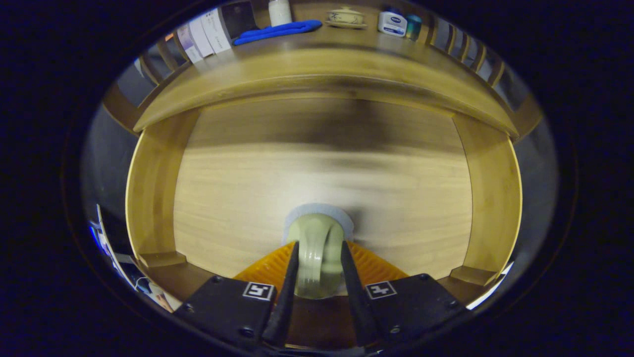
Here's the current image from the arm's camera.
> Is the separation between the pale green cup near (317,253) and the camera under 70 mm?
no
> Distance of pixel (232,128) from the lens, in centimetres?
Roughly 20 cm from the viewpoint.
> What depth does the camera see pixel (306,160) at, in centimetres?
I'd estimate 18 cm.
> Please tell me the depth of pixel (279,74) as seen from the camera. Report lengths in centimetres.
8 cm.
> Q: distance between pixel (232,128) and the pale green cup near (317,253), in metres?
Around 0.22 m, point to point.
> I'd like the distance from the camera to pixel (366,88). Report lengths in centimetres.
Looks like 9 cm.
